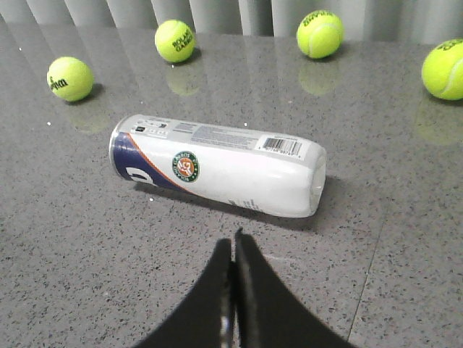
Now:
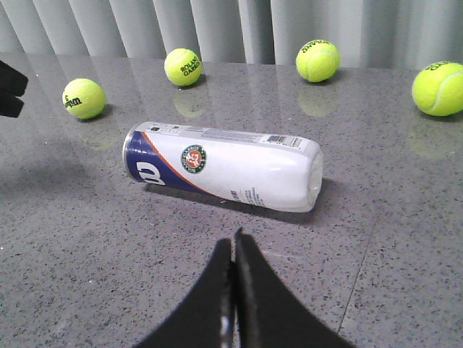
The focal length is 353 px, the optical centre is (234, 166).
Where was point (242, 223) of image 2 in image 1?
[242, 224]
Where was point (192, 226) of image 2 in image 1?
[190, 227]
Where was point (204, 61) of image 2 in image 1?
[198, 32]
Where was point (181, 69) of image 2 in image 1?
[173, 44]
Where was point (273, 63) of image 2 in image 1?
[271, 34]
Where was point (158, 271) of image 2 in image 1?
[156, 278]
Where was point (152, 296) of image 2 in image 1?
[149, 306]
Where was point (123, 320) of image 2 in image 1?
[120, 333]
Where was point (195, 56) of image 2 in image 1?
[188, 29]
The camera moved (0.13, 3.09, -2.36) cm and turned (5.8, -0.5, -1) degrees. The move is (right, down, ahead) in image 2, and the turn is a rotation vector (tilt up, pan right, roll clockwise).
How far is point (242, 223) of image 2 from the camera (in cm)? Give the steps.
Same point in image 1: (242, 224)
Lens distortion: small
Corrected for the turn = (242, 224) rotated by (-5.8, 0.5, 1) degrees = (244, 262)
Parallax in y = 262 - 223 = 39 px
Pixels from centre = 262 - 166 = 96 px
Depth = (focal length * move down - pixels from centre * move ahead) / parallax = (353 * 3.09 - 96 * (-2.36)) / 39 = (1090.77 - (-226.56)) / 39 = 1317.33 / 39 = 33.8 cm
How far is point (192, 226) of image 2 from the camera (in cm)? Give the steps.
Same point in image 1: (190, 227)
Lens distortion: small
Corrected for the turn = (190, 227) rotated by (-5.8, 0.5, 1) degrees = (191, 264)
Parallax in y = 264 - 226 = 38 px
Pixels from centre = 264 - 166 = 98 px
Depth = (focal length * move down - pixels from centre * move ahead) / parallax = (353 * 3.09 - 98 * (-2.36)) / 38 = (1090.77 - (-231.28)) / 38 = 1322.05 / 38 = 34.8 cm
